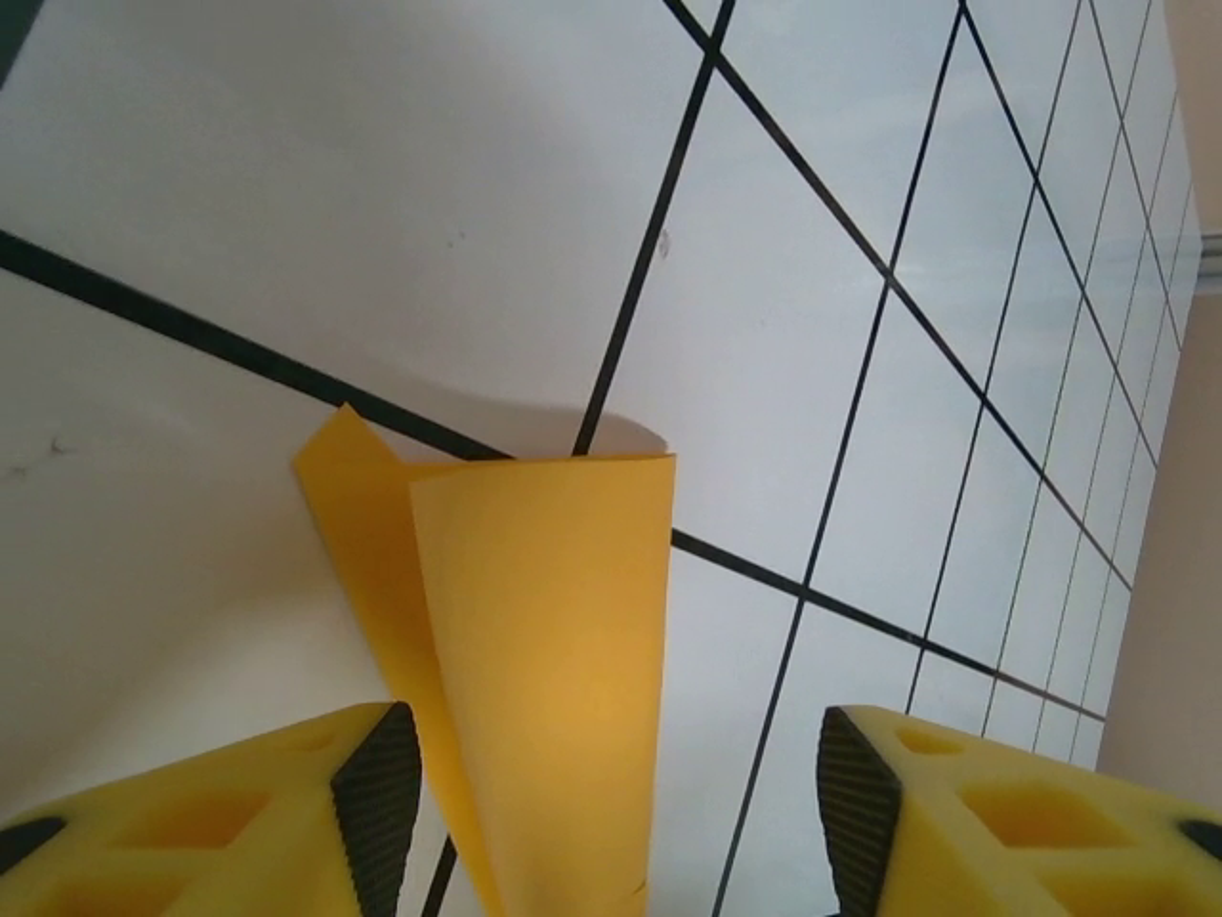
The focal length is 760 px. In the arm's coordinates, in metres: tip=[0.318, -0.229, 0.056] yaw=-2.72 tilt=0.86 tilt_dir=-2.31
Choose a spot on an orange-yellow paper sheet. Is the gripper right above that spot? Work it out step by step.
Orange-yellow paper sheet: pixel (506, 581)
Spot straight below the gripper: (413, 641)
Error right in the picture ≈ 0.017 m
Error up in the picture ≈ 0.007 m
Picture right, in the arm's axes = (cos(yaw), sin(yaw)) = (cos(-2.72), sin(-2.72)) = (-0.912, -0.409)
Picture up, in the arm's axes = (-sin(yaw), cos(yaw)) = (0.409, -0.912)
Move = error right * picture right + error up * picture up = 0.017 * (-0.912, -0.409) + 0.007 * (0.409, -0.912) = (-0.013, -0.013) m
Target = tip + move = (0.318, -0.229) + (-0.013, -0.013) = (0.305, -0.242) m
Distance to move = sqrt((-0.013)^2 + (-0.013)^2) = 0.018 m
Lined up (within 0.02 m)? 0.018 < 0.02, so yes
